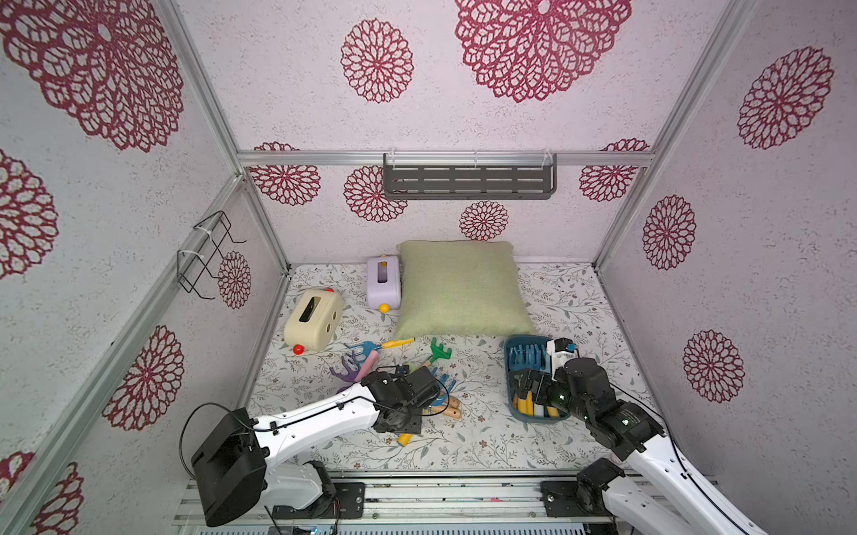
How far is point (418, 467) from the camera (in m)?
0.81
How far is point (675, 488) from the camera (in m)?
0.48
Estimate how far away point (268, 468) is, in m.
0.44
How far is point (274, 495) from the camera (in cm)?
52.8
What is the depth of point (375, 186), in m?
1.04
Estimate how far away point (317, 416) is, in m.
0.48
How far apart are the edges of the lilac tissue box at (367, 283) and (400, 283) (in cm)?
10.8
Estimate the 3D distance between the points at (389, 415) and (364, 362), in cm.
40.5
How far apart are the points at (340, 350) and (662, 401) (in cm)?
95.4
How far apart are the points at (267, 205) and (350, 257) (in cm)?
32.2
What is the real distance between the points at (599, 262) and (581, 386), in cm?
81.7
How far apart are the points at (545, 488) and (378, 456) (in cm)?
40.0
